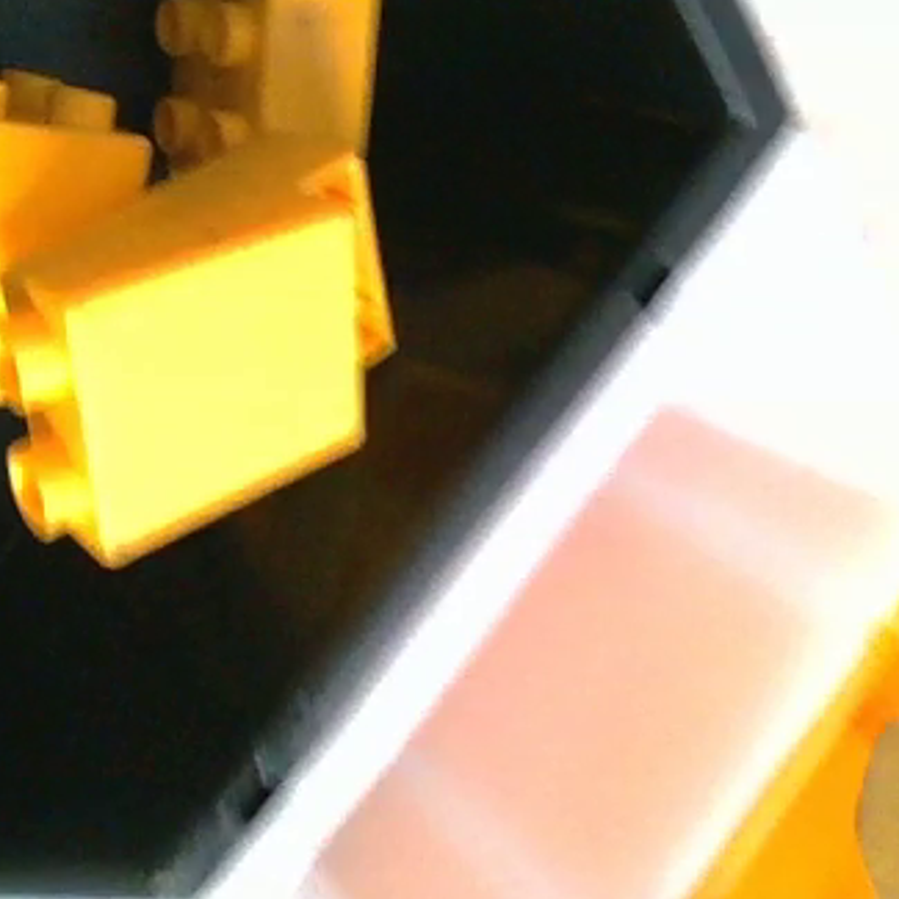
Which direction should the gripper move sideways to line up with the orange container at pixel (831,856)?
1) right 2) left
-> 1
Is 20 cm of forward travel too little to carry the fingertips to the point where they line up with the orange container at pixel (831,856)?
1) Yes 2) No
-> 2
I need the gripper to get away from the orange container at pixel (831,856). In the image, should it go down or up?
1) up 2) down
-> 1
